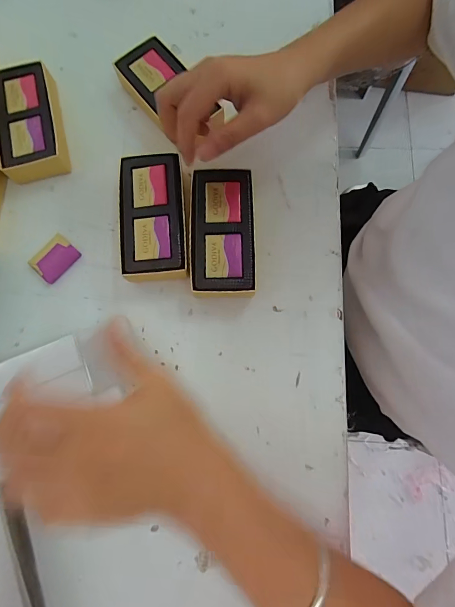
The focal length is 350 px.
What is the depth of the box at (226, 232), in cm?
31.6
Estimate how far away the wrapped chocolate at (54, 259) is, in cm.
32.9
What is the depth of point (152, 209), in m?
0.306
